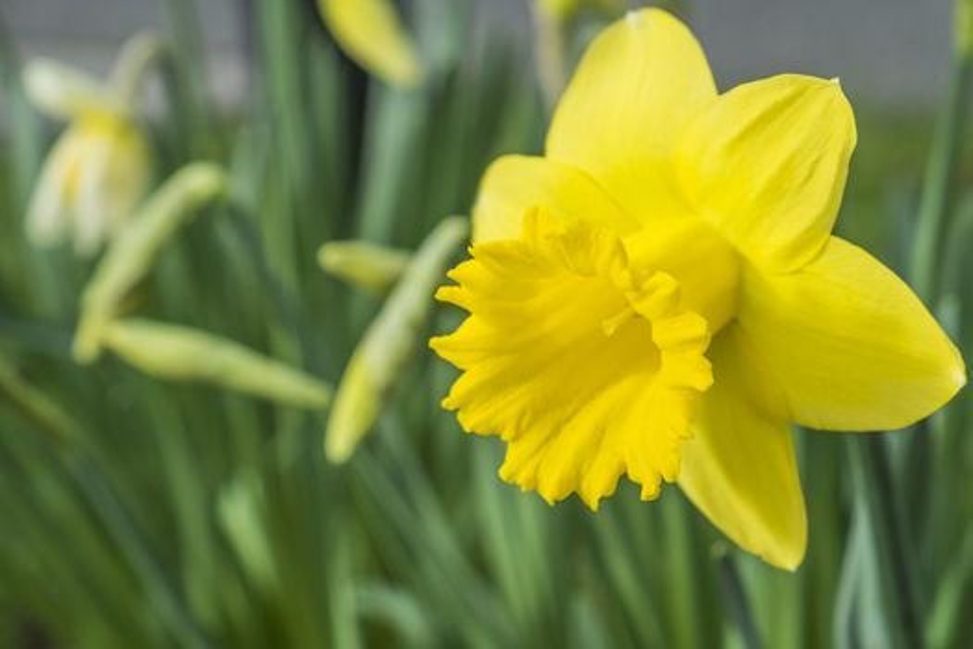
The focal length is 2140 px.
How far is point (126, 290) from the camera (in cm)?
46.2
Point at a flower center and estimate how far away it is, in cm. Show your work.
Position in the image: (573, 360)
Opposite edges: (495, 241), (658, 486)
Apparent span = sqrt((658 - 495)**2 + (486 - 241)**2) = 294 px
Physical span ~ 4.4 cm
Distance from the camera = focal length * physical span / apparent span = 2140 * 4.4 / 294 = 32.0 cm
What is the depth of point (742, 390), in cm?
32.1
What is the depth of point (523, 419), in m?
0.32
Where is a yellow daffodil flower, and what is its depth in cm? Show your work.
Position in the image: (682, 293)
Opposite edges: (582, 60), (799, 560)
Apparent span = sqrt((799 - 582)**2 + (560 - 60)**2) = 545 px
Physical span ~ 8.1 cm
Distance from the camera = focal length * physical span / apparent span = 2140 * 8.1 / 545 = 31.8 cm
